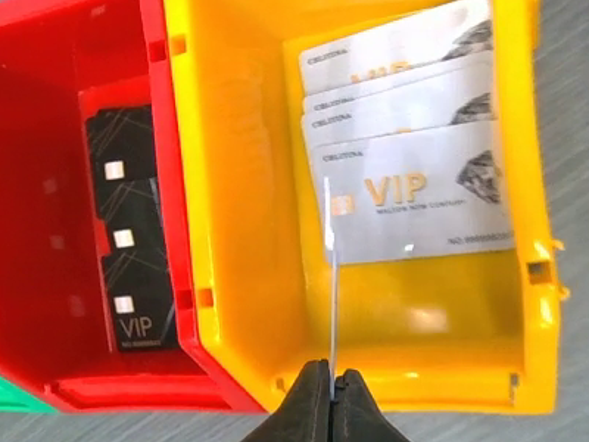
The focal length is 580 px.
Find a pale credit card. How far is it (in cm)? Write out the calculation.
Location: (414, 195)
Endpoints: (404, 134), (421, 257)
Size in the image = √((421 - 404)² + (257 - 134)²) = 124 px
Physical size ≈ 5.3 cm
Distance = focal length × physical size / size in the image = 580 × 5.3 / 124 = 24.8 cm
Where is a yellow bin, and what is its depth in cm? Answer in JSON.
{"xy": [455, 332], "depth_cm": 25.3}
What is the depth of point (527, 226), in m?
0.169
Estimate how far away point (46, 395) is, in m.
0.276
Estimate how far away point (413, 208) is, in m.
0.251
